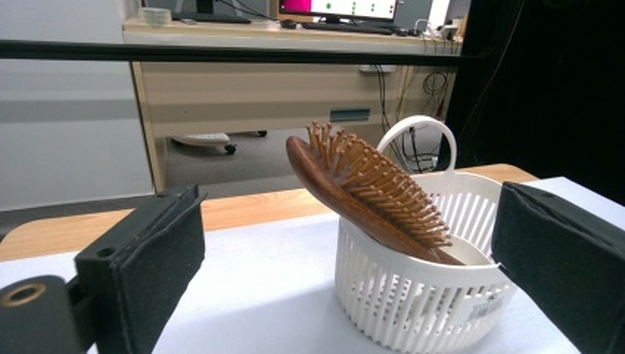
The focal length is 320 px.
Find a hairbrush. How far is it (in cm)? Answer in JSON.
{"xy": [348, 174], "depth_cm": 17.8}
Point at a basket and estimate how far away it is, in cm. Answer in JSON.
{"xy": [423, 306], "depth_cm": 21.5}
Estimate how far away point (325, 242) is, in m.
0.356
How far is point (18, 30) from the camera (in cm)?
97.8
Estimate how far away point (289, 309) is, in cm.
27.6
